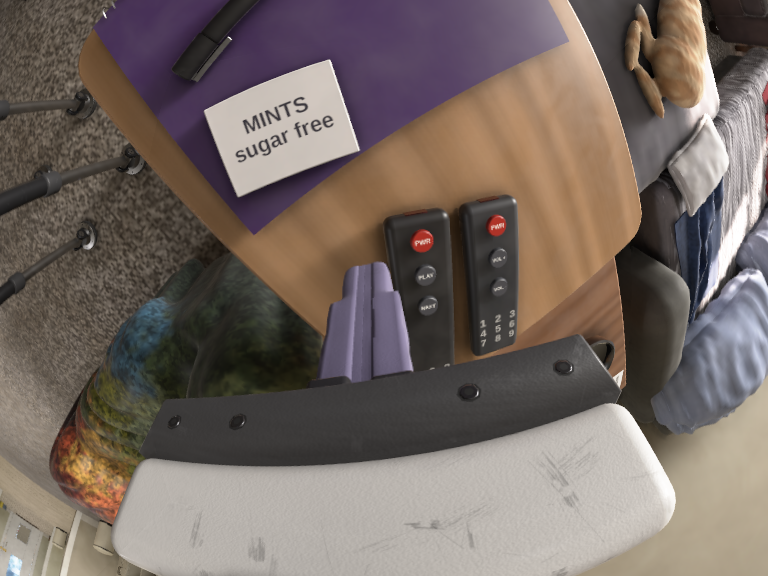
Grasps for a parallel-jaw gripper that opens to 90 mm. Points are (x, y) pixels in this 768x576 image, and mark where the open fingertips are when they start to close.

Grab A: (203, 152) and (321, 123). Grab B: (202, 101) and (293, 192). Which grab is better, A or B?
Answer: B

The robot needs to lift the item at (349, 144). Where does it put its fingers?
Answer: [[261, 68], [304, 187]]

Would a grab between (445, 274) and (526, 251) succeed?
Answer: Yes

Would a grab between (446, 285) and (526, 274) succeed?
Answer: Yes

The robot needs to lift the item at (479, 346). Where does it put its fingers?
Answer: [[452, 290], [522, 269]]

